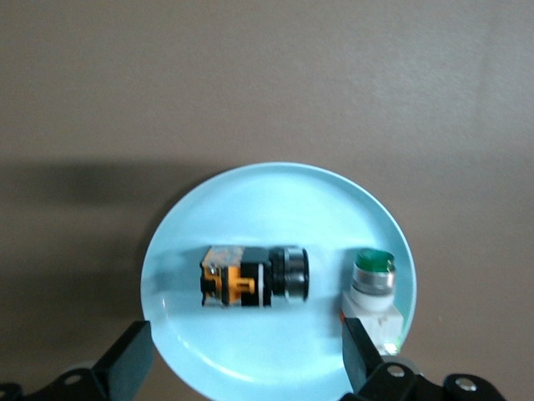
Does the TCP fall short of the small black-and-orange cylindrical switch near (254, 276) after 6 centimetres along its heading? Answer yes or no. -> no
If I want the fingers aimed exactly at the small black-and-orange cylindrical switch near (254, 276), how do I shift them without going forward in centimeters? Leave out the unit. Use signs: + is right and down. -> (+0.1, -1.6)
